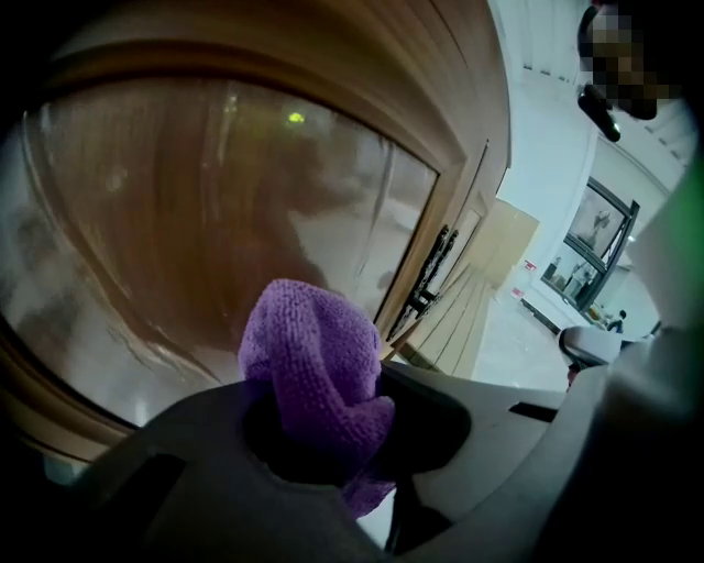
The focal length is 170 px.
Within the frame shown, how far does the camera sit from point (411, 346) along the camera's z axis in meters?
0.62

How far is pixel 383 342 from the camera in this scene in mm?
186

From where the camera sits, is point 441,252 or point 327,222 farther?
point 441,252

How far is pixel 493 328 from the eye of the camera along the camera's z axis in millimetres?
938

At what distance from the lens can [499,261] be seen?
5.113ft

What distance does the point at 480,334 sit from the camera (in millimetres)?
773

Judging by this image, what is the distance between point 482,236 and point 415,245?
229.7 cm

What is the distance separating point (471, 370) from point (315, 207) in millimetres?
858

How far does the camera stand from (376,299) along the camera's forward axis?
0.379 ft

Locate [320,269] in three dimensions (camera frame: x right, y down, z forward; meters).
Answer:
(-0.011, -0.003, 0.061)

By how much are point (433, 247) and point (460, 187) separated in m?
0.04

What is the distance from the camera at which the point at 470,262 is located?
5.922 feet

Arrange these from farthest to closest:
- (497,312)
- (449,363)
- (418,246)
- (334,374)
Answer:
(497,312) → (449,363) → (418,246) → (334,374)

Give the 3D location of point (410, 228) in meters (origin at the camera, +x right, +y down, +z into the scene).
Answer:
(0.034, -0.029, 0.089)

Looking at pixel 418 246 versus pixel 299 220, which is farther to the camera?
pixel 418 246

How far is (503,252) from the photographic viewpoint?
1.53m

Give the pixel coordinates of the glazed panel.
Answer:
(188, 221)

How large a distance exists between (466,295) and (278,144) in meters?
1.39
